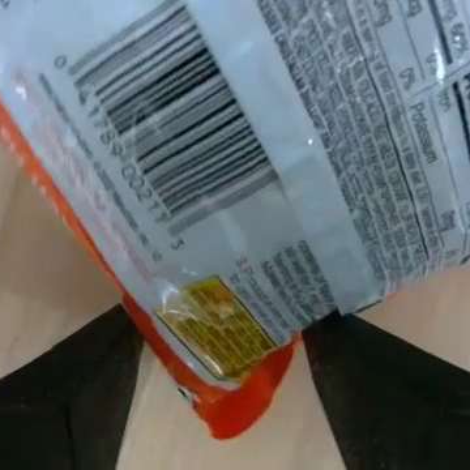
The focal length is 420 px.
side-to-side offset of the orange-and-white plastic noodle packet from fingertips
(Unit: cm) 0.7 to the right
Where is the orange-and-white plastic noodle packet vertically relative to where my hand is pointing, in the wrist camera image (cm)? 4.5 up
